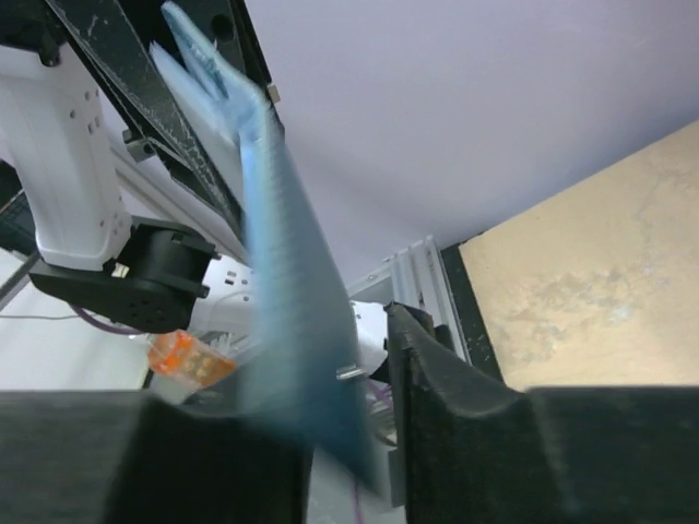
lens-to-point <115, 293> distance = 35.7 centimeters
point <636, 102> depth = 58.6 centimeters
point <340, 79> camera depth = 56.6 centimeters
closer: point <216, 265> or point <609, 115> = point <216, 265>
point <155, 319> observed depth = 38.3 centimeters
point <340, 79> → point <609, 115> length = 38.2 centimeters
